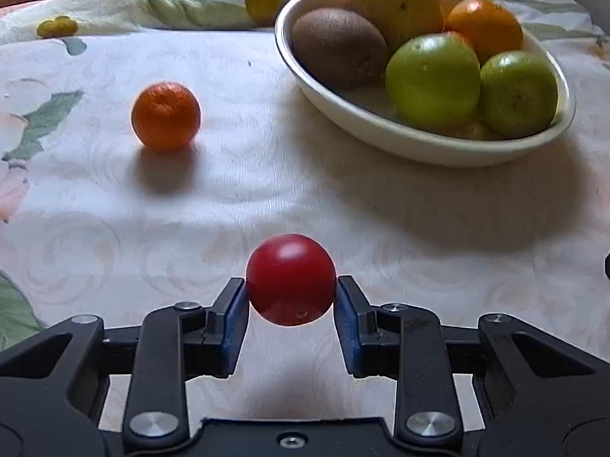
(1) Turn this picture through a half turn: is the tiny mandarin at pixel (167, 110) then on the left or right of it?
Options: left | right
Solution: right
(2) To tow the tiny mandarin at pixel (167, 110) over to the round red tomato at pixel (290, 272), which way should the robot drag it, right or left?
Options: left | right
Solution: right
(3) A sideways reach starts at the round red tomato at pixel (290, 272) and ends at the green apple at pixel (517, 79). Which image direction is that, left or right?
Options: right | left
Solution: right
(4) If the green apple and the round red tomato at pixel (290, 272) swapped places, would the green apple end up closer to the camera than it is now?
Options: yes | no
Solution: yes
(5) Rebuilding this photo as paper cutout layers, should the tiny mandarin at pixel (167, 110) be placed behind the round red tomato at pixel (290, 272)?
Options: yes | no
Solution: yes
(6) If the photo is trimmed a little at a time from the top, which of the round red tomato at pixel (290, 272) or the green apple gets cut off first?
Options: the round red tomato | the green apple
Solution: the green apple
